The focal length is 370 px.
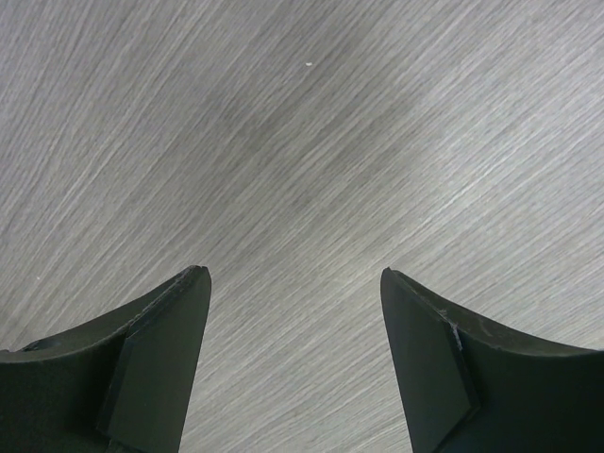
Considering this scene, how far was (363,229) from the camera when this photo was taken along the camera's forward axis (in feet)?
0.705

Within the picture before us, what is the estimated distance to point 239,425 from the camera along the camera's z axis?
28.7cm

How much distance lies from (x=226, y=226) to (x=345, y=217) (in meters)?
0.074

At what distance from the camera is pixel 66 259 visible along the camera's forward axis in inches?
10.30

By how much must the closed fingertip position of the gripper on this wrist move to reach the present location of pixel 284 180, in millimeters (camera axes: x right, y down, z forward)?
(-7, -46, 64)

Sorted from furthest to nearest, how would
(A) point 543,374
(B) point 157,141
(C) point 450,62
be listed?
1. (B) point 157,141
2. (C) point 450,62
3. (A) point 543,374

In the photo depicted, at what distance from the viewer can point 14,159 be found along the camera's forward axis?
24.1cm

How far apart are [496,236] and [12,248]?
0.325m

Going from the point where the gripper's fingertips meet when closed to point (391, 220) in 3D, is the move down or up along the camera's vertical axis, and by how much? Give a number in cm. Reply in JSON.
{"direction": "up", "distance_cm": 2.3}

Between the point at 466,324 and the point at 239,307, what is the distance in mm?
185

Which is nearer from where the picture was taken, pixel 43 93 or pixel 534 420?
pixel 534 420

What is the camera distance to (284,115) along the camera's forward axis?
0.201m

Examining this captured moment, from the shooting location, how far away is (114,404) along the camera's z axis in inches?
2.83

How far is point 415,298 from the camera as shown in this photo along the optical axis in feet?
0.345

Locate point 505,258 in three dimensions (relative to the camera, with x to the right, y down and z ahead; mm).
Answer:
(113, 17, 206)

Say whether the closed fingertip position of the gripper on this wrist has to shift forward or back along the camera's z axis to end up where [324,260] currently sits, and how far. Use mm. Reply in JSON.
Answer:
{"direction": "forward", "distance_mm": 77}

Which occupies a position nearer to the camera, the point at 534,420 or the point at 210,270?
the point at 534,420

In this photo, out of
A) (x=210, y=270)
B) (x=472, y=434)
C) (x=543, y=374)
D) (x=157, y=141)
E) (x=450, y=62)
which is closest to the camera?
(x=543, y=374)

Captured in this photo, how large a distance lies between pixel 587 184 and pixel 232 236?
195mm

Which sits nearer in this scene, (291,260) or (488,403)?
(488,403)

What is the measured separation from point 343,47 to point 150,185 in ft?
0.456

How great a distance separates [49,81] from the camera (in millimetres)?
218

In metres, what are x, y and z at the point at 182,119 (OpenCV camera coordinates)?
(-0.069, -0.063, 0.212)

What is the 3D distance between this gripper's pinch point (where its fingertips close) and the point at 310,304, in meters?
0.095

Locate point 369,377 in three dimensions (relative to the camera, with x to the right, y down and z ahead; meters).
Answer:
(0.045, 0.100, 0.250)

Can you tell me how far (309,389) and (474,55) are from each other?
0.229 m

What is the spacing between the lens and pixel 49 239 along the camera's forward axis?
0.847 ft
